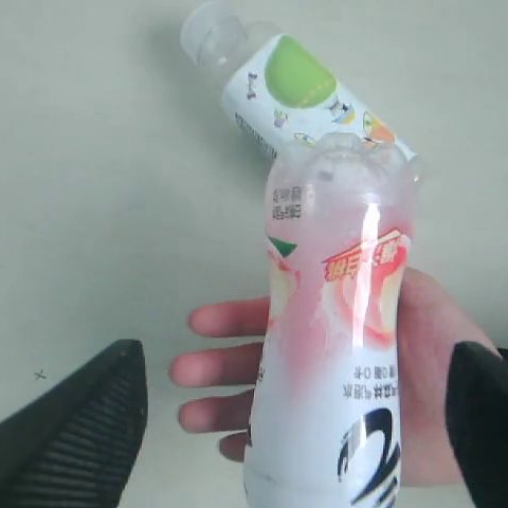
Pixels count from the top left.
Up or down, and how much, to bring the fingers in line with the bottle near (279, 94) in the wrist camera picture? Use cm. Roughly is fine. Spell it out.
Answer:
up: four centimetres
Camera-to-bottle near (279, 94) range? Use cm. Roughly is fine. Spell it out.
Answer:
thirty-two centimetres
